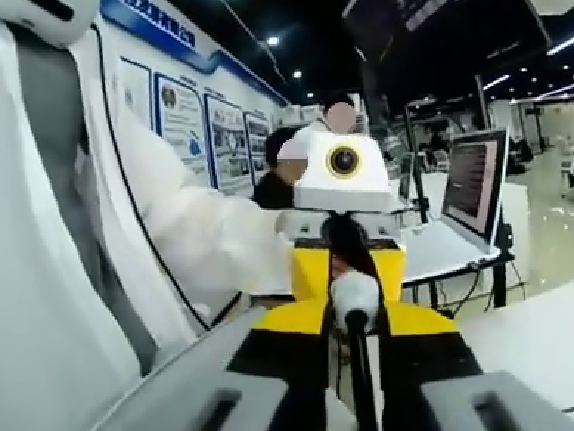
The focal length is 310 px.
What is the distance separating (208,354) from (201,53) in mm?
2886

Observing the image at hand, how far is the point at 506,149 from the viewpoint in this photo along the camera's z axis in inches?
17.27

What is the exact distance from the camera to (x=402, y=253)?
0.543ft

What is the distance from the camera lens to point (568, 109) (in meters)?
3.382

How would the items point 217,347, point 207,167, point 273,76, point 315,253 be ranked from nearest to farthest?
1. point 315,253
2. point 217,347
3. point 207,167
4. point 273,76

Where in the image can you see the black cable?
(363, 400)

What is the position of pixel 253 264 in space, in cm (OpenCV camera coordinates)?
(-3.9, 5.5, 34.5)

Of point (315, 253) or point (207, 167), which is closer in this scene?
point (315, 253)

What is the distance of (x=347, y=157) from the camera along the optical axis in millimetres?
242

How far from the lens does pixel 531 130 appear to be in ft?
12.946

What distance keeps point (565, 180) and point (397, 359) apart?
15.728 feet

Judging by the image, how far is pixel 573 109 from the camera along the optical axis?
130.39 inches

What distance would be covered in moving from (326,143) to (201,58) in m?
2.718

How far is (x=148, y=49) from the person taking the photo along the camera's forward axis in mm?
1814

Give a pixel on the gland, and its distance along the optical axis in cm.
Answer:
(356, 297), 12.2 cm

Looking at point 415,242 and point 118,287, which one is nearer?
point 118,287

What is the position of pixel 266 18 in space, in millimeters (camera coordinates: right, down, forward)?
(-335, -2141, 2961)

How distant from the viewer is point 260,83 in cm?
366.3

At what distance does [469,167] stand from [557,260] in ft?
6.984
